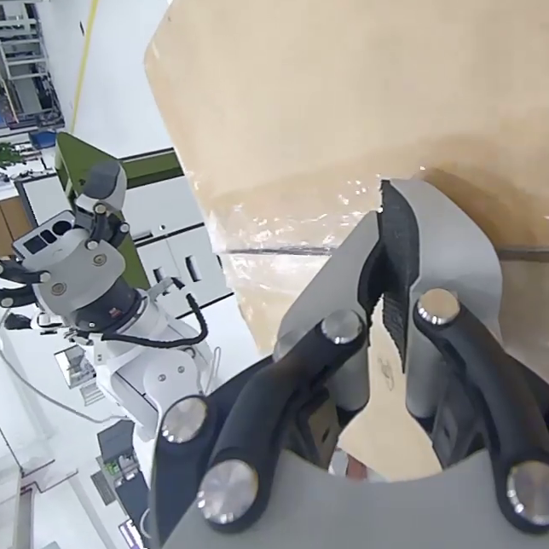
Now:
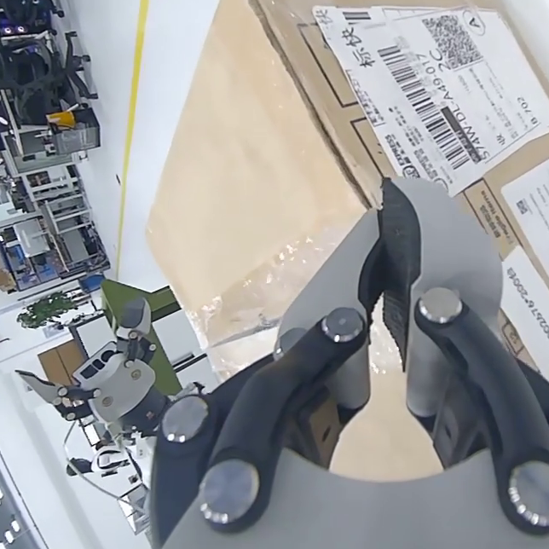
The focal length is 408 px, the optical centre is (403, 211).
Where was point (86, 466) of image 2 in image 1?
[25, 322]
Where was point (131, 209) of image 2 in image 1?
[94, 64]
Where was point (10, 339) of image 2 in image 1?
out of view
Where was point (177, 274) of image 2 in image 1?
[195, 136]
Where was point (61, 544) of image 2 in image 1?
out of view
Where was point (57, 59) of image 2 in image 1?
out of view
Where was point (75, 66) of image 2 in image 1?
out of view
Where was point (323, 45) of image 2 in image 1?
out of view
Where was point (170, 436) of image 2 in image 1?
on the gripper
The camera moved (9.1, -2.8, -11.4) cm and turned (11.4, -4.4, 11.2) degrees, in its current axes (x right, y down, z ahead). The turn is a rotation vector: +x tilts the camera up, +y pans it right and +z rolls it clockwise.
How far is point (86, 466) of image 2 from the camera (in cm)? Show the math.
Same point in image 1: (25, 322)
Lens distortion: too large to triangulate
Depth ~ 379.2 cm
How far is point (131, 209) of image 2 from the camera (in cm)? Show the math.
Same point in image 1: (94, 64)
Lens distortion: too large to triangulate
Depth ~ 407.4 cm
